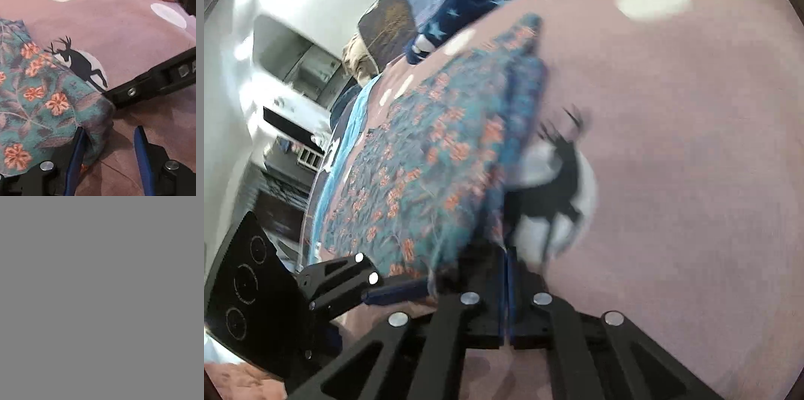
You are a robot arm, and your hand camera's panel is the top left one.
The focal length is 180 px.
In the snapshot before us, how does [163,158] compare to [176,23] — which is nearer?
[163,158]

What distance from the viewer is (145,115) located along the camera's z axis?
6.22 inches

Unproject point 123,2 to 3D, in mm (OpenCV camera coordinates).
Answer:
(40, -156, 263)

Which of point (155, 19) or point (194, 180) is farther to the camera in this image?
point (155, 19)

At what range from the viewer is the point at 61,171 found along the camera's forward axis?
7.9 cm

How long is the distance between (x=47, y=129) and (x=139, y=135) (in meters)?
0.065

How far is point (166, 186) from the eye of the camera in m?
0.065

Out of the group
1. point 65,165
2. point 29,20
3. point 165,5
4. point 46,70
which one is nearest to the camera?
point 65,165

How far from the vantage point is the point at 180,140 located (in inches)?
5.71

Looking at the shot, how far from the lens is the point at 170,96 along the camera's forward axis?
0.172m

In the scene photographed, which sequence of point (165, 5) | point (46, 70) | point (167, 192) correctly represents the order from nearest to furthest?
point (167, 192) → point (46, 70) → point (165, 5)

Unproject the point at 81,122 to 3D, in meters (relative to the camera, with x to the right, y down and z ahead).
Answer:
(-0.011, 0.017, 0.122)

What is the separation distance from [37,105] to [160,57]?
150 mm

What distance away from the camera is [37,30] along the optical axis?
21.3 cm

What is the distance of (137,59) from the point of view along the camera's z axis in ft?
0.653

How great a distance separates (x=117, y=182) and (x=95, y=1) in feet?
0.834

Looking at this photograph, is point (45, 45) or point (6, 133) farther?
point (45, 45)

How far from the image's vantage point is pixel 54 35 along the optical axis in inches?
8.25

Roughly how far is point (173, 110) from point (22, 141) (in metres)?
0.135

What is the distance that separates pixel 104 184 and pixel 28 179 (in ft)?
0.208

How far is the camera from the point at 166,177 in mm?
70

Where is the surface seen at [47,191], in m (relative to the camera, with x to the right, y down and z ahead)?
(-0.022, 0.040, 0.067)

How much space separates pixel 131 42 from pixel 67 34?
81 mm
